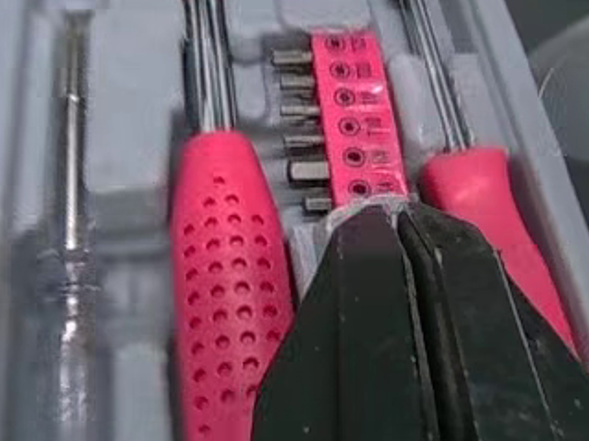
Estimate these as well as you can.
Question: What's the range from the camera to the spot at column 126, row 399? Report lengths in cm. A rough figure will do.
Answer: Maybe 12 cm.

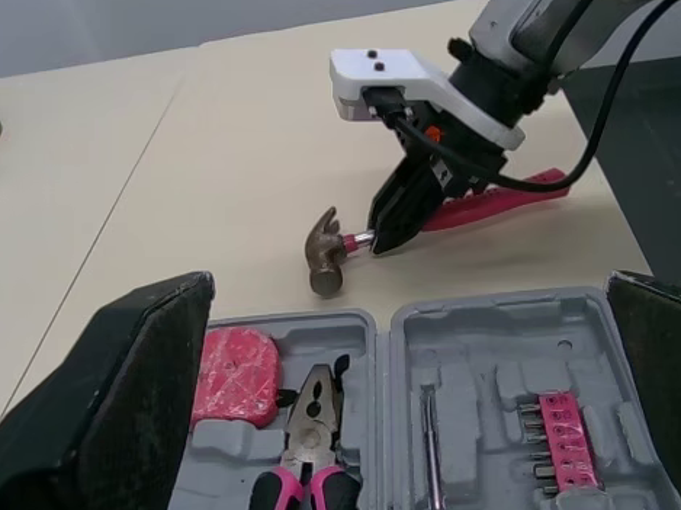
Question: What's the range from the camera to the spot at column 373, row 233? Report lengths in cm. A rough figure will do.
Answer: Maybe 37 cm.

